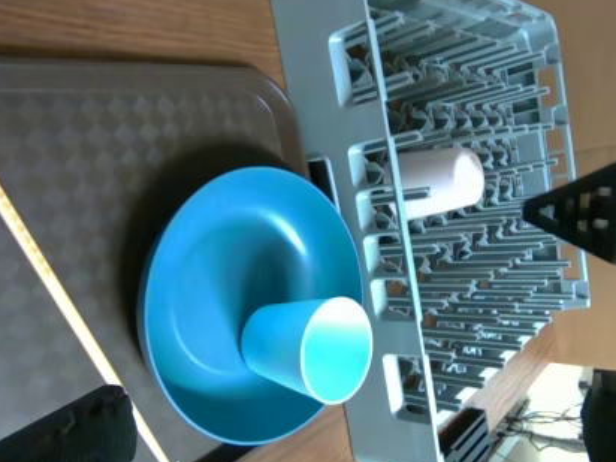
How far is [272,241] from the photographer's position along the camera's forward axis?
1.375 ft

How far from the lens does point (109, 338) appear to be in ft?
1.076

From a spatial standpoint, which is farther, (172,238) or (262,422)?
(262,422)

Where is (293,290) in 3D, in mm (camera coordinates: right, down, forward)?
(-11, 53, 433)

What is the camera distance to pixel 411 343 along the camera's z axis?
1.353 ft

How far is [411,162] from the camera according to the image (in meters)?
0.472

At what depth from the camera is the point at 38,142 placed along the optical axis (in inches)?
12.06

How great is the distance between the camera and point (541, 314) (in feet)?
2.241

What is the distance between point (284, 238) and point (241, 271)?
0.051 m

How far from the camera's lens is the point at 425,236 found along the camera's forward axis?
1.829ft

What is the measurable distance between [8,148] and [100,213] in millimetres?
62

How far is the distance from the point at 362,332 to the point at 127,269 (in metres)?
0.175

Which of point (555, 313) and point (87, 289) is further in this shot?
point (555, 313)

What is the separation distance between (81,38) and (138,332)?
196mm

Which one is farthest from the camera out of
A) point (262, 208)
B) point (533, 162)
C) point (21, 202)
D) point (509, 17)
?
point (533, 162)

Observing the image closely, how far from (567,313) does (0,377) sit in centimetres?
89.6

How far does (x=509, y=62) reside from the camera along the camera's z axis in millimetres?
728

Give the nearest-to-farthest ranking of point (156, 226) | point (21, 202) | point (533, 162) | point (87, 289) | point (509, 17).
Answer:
1. point (21, 202)
2. point (87, 289)
3. point (156, 226)
4. point (509, 17)
5. point (533, 162)

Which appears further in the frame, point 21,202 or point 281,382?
point 281,382

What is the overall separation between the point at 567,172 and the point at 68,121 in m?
0.715

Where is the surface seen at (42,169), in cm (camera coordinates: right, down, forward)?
(-15.8, -3.7, 30.7)

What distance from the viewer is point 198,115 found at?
384 mm

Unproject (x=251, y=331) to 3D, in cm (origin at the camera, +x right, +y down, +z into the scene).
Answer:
(-4.2, 7.8, 38.1)
